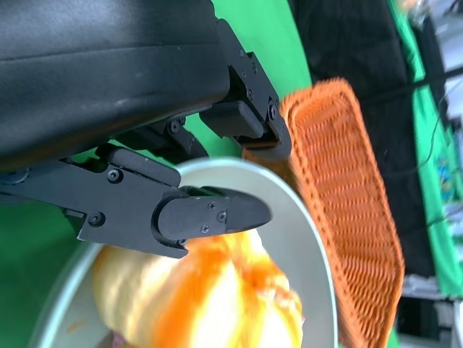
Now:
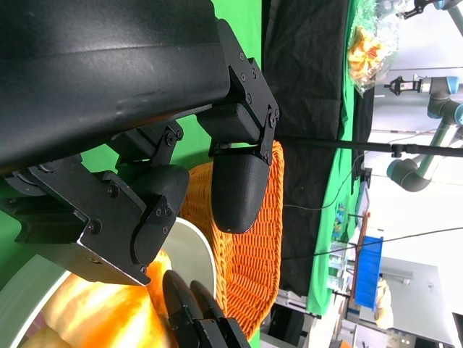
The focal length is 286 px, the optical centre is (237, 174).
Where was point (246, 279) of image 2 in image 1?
[357, 260]
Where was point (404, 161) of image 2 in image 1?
out of view
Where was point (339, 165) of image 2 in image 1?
[422, 112]
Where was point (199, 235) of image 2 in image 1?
[282, 191]
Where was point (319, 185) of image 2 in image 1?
[405, 142]
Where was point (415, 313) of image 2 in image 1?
out of view
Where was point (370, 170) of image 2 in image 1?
[458, 118]
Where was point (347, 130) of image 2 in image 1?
[417, 68]
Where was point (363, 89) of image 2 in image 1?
[421, 17]
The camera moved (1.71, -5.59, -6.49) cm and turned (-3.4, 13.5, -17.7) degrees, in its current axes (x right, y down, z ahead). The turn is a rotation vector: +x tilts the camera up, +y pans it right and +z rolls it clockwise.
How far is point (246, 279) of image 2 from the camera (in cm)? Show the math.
Match in image 1: (357, 260)
Lens distortion: small
Corrected for the turn = (357, 260) rotated by (3.4, -13.5, 17.7) degrees = (257, 258)
Disparity in y = 258 − 279 = -21 px
Pixels from centre = 258 − 174 = 84 px
Depth = (focal length × move down − pixels from centre × move ahead) / disparity = (286 × (-5.59) − 84 × (-6.49)) / (-21) = (-1598.74 − (-545.16)) / (-21) = -1053.58 / (-21) = 50.2 cm
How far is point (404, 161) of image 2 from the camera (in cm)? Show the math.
Match in image 1: out of view, so can't triangulate
Estimated depth ≈ 144.1 cm
